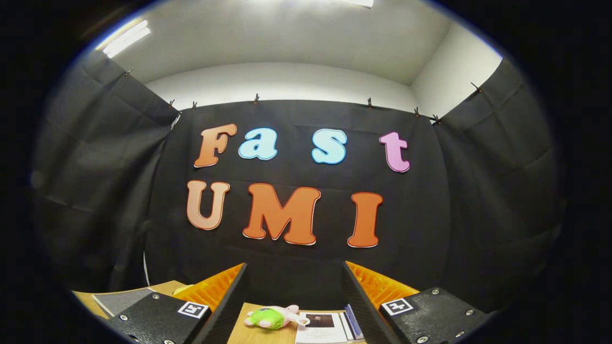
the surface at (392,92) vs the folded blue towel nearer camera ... no folded blue towel in view
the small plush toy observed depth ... 39 centimeters
